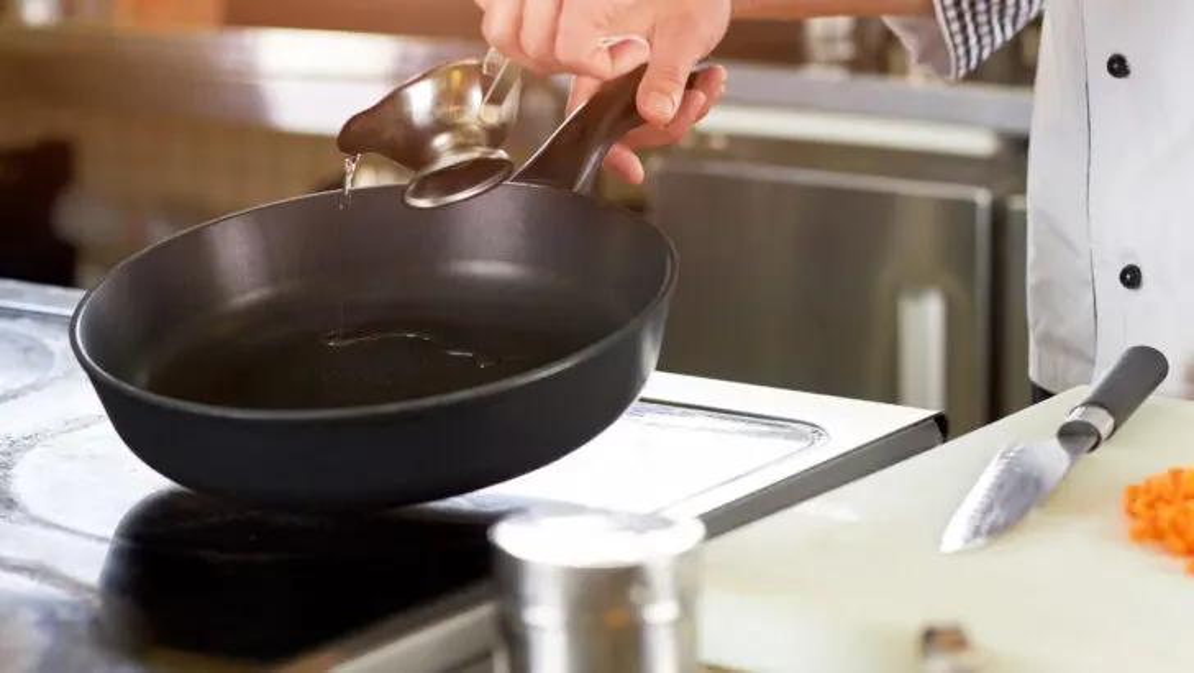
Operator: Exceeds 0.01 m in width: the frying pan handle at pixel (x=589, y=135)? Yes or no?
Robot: yes
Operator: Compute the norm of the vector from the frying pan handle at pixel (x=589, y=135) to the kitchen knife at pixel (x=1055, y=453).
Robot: 29.6 cm
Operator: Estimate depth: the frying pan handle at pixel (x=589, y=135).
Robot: 147.3 cm
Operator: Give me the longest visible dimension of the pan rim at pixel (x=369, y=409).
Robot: 26.8 cm
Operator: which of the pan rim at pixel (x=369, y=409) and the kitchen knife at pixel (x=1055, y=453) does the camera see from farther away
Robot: the kitchen knife
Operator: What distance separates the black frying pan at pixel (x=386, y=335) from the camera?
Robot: 142.5 cm
